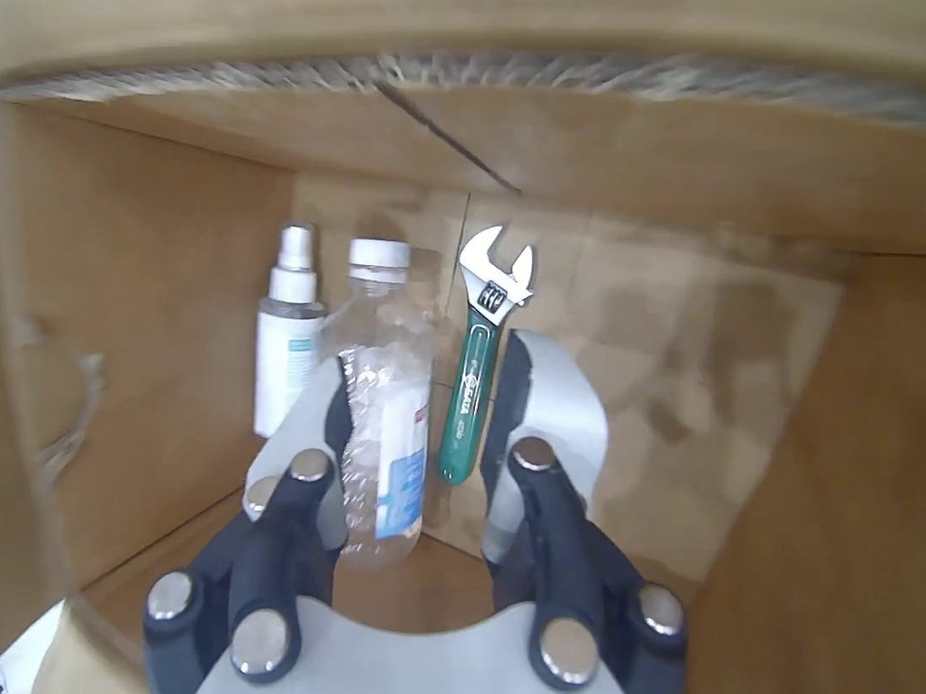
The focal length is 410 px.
the white cap seen at (x=373, y=258) end-to-end length (cm) = 2.8
the green-handled steel adjustable wrench distance from viewpoint (cm) = 20.9
breadth of the white cap seen at (x=373, y=258) (cm) = 1.9
